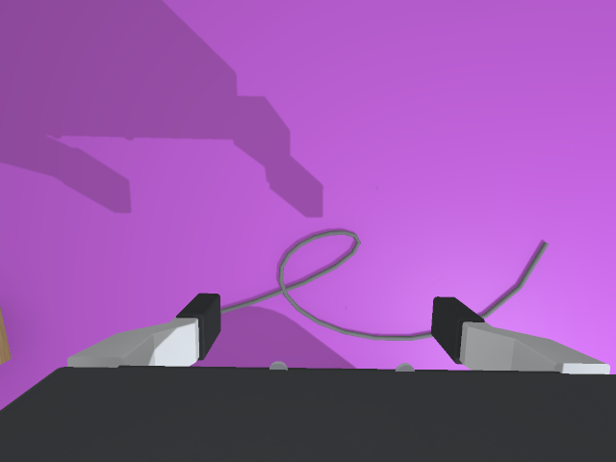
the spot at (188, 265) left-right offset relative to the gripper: left: 95 mm
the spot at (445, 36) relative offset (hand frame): right: 82 mm / up: 158 mm / forward: 82 mm
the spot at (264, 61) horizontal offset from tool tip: left: 38 mm
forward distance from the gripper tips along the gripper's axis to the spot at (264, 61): 83 mm
